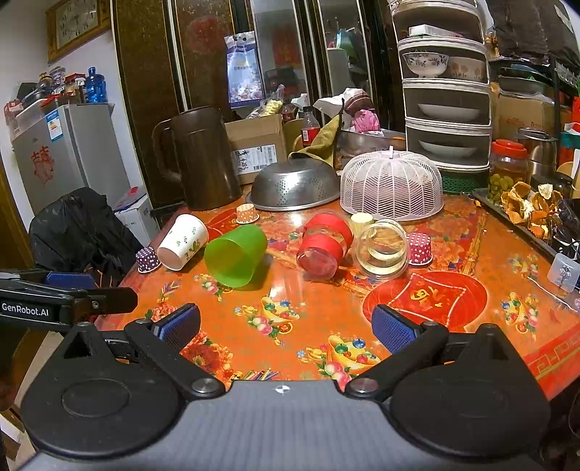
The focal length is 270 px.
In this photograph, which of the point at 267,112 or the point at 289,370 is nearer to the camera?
the point at 289,370

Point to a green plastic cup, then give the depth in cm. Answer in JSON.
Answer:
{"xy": [236, 255], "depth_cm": 33.9}

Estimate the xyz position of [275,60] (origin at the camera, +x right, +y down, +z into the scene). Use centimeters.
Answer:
(-5.0, -81.1, 101.2)

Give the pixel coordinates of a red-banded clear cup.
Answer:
(324, 245)

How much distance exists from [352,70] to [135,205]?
4.123 ft

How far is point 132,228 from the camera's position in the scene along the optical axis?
46.62 inches

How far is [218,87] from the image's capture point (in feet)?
3.446

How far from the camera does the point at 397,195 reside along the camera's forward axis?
0.438 metres

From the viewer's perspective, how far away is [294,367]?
24.3cm

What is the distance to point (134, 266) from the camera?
1.525 feet

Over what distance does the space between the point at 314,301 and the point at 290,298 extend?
3.1 centimetres

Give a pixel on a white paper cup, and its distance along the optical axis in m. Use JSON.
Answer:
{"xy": [183, 241], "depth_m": 0.411}

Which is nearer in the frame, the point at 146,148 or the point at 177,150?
the point at 177,150

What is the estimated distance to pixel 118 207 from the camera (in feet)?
4.081

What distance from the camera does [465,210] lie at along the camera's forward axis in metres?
0.458

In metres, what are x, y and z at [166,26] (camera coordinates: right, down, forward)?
(-0.555, -1.000, 0.856)

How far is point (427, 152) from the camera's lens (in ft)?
1.879

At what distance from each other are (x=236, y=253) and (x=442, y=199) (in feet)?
1.306

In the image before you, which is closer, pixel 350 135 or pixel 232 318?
pixel 232 318

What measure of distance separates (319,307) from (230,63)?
1110 millimetres
